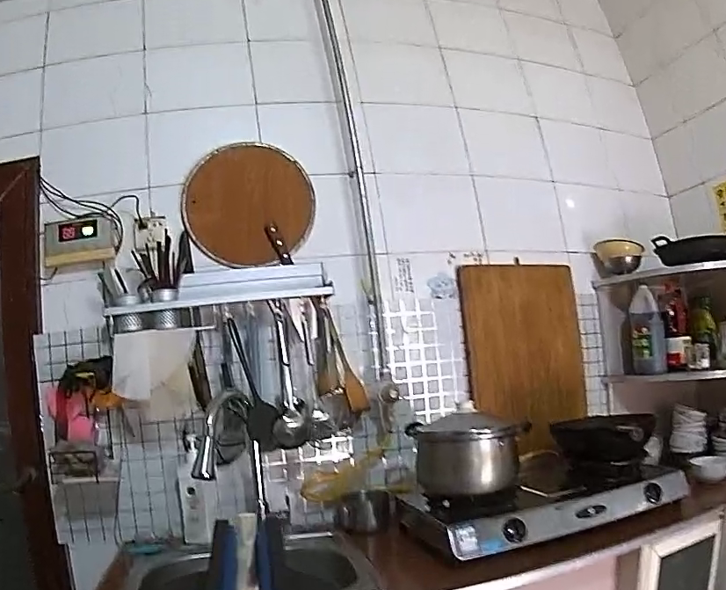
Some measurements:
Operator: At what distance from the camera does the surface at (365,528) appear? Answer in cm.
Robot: 128.9 cm
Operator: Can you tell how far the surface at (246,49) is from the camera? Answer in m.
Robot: 1.600 m
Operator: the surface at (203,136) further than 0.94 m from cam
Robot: Yep
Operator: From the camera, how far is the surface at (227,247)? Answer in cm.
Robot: 144.6 cm
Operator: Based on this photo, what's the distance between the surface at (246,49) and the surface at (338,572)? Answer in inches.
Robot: 59.8 in
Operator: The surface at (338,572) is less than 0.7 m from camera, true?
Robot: Nope
